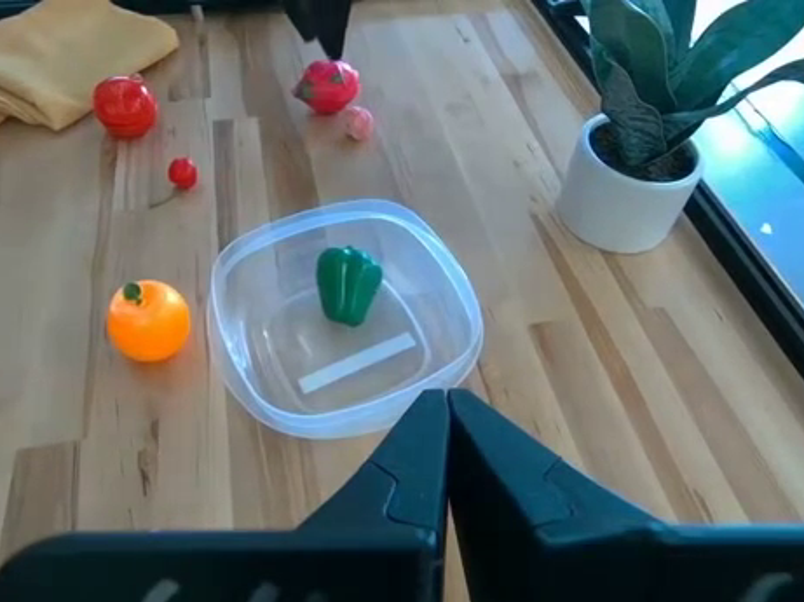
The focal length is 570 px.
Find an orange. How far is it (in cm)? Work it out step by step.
Location: (149, 307)
Endpoints: (148, 281), (148, 360)
Apparent size = 360 - 281 = 79 px
Actual size ≈ 5.3 cm
Depth = focal length · actual size / apparent size = 570 · 5.3 / 79 = 38.2 cm
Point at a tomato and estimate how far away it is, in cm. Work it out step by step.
Location: (327, 88)
Endpoints: (308, 66), (346, 104)
Apparent size = √((346 - 308)² + (104 - 66)²) = 54 px
Actual size ≈ 5.1 cm
Depth = focal length · actual size / apparent size = 570 · 5.1 / 54 = 53.8 cm
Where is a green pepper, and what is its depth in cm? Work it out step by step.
Location: (349, 273)
Endpoints: (329, 317), (358, 250)
Apparent size = √((358 - 329)² + (317 - 250)²) = 73 px
Actual size ≈ 5.3 cm
Depth = focal length · actual size / apparent size = 570 · 5.3 / 73 = 41.4 cm
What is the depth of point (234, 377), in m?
0.391
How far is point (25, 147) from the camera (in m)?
0.524
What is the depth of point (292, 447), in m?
0.369
